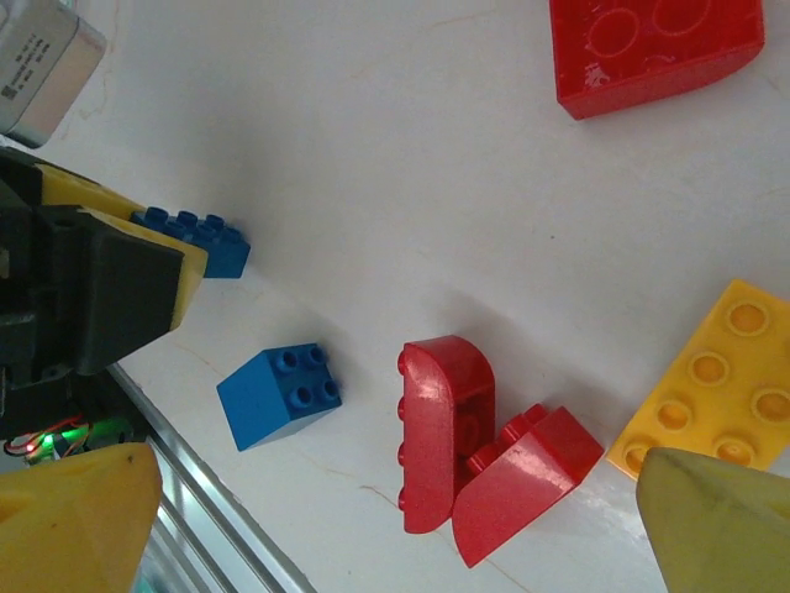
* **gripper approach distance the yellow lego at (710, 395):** 35 millimeters.
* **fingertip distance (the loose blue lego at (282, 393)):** 111 millimeters.
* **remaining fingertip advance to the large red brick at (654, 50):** 72 millimeters.
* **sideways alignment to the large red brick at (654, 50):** 66 millimeters right.
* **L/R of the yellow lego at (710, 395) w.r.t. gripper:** Right.
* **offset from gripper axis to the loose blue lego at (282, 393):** 47 millimeters left / 50 millimeters down.
